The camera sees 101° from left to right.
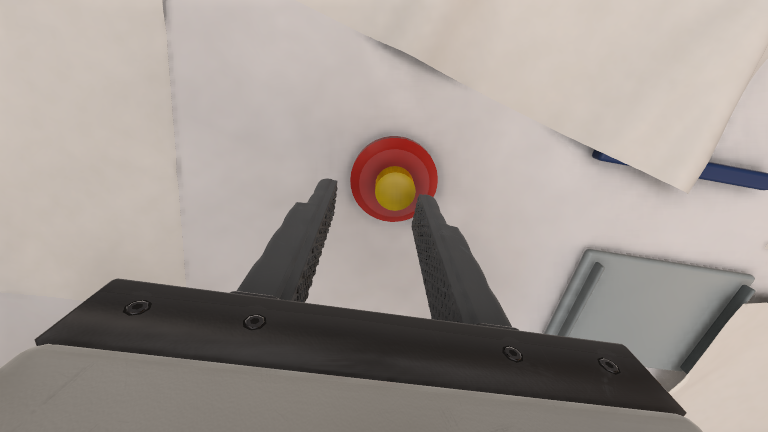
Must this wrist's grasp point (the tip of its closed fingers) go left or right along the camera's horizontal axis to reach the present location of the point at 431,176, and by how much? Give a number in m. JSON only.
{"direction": "right", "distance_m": 0.041}

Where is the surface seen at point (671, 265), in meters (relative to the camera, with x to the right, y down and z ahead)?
(0.247, 0.043, 0.274)

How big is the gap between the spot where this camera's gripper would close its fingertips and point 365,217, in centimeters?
5.4

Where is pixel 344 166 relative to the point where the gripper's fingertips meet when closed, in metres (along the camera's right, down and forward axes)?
(-0.025, -0.030, 0.035)

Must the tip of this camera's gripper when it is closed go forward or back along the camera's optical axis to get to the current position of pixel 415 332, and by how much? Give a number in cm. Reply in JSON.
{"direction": "back", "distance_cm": 13.4}

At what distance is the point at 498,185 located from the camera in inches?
9.88

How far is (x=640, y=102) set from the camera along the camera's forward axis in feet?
0.703

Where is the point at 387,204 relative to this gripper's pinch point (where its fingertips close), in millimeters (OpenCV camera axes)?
(8, 0, 14)

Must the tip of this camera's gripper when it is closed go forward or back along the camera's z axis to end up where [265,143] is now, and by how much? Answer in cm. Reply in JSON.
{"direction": "forward", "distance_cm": 2.7}

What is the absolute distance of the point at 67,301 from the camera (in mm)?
291

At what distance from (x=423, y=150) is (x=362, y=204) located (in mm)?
61

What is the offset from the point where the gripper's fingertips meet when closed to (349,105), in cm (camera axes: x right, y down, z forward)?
(-1.9, -7.0, 1.7)

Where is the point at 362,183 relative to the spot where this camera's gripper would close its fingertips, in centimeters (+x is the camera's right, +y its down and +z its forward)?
(-1.0, -1.6, 2.7)

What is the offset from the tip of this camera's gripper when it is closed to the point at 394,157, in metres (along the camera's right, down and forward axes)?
(0.013, -0.034, 0.020)

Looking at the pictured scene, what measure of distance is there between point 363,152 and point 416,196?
5.1cm

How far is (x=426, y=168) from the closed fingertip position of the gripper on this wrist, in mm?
51

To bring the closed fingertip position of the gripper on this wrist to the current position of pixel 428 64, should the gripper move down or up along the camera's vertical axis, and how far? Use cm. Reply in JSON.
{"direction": "up", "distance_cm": 9.0}

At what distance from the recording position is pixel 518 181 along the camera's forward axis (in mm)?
250

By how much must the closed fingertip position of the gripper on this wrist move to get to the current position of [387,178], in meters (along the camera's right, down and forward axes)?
(0.008, -0.018, 0.007)

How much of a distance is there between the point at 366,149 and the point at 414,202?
5.3 centimetres
